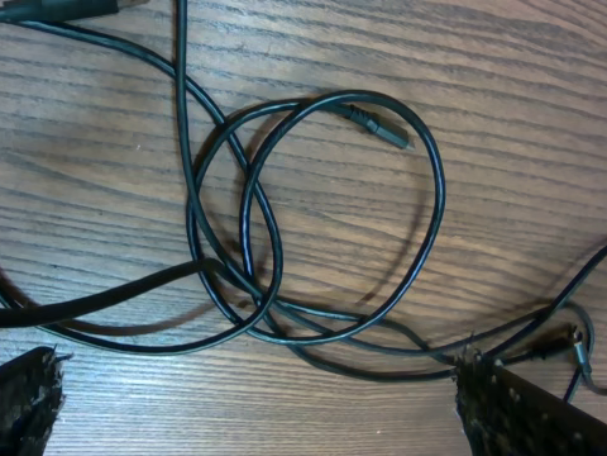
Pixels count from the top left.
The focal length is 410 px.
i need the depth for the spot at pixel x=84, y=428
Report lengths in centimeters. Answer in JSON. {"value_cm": 20.6}
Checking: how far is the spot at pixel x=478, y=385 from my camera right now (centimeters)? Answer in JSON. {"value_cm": 9.2}
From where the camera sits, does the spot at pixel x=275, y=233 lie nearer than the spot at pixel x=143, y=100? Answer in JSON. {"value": false}
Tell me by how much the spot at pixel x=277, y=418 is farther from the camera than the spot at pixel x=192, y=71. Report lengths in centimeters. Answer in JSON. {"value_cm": 7.9}
